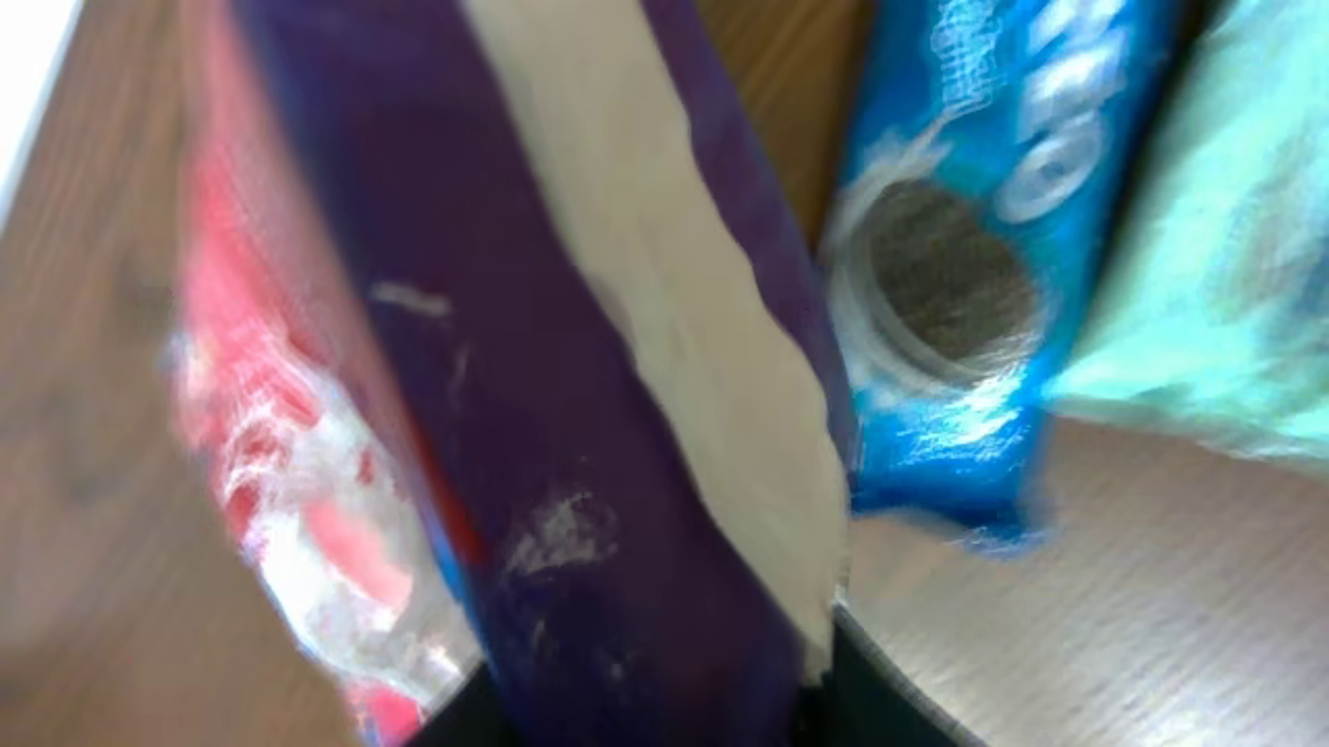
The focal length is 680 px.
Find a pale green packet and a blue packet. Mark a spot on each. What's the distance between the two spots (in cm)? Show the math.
Pale green packet: pixel (1201, 351), depth ≈ 13.9 cm
Blue packet: pixel (1008, 81), depth ≈ 14.7 cm
Gap in the image plane ≈ 7.0 cm
Depth gap = 14.7 − 13.9 = 0.8 cm
Distance = √(gap in the image plane² + depth gap²) = √(7.0² + 0.8²) = 7.0 cm
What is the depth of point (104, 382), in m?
0.279
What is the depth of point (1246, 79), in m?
0.131
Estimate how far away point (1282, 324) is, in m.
0.133
